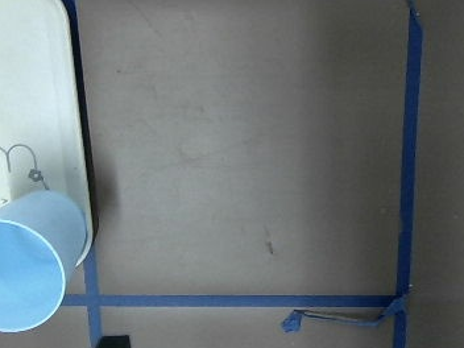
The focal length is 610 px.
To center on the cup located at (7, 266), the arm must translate left.
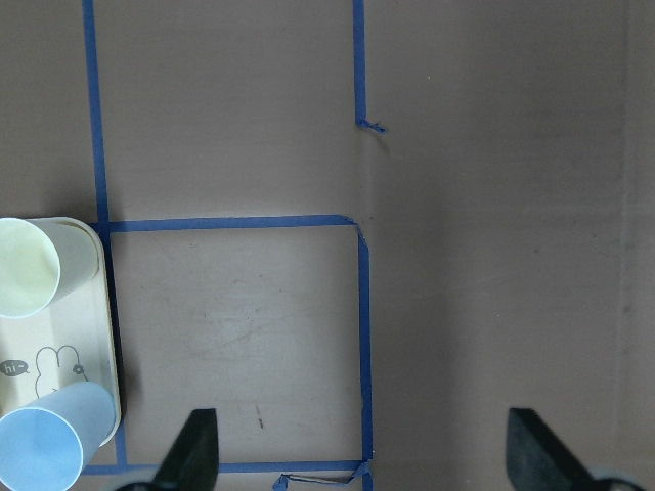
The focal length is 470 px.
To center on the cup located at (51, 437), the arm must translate left.
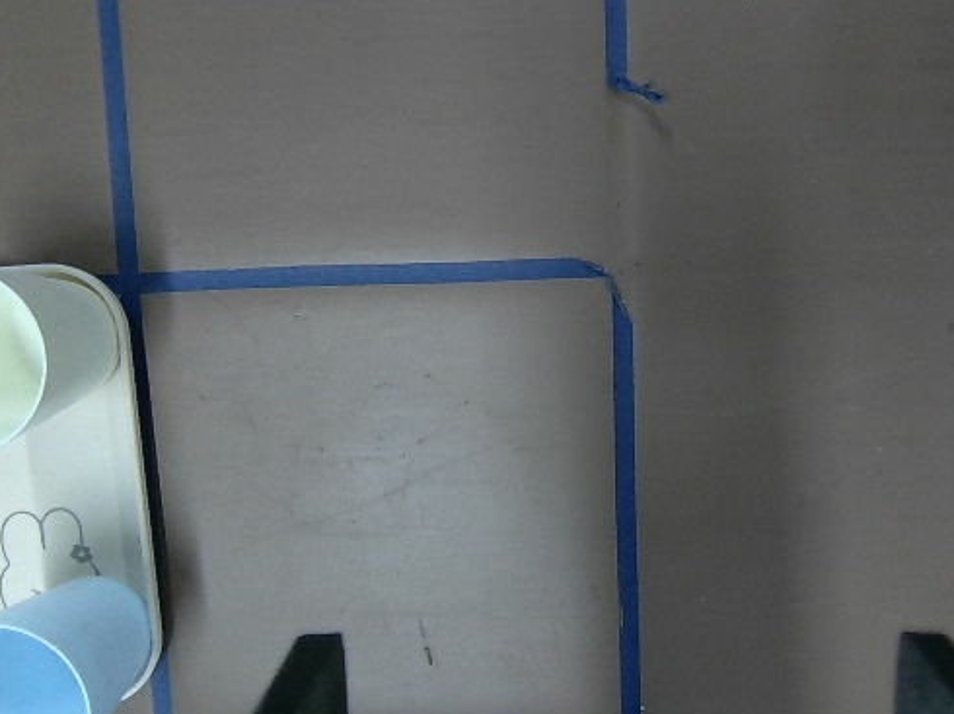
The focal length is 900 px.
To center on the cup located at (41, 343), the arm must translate left.
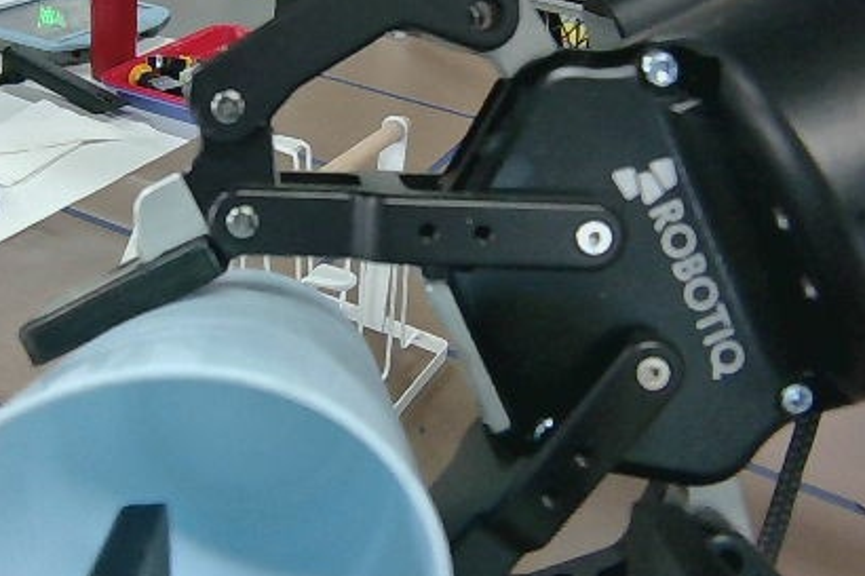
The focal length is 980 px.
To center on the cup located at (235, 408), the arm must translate left.
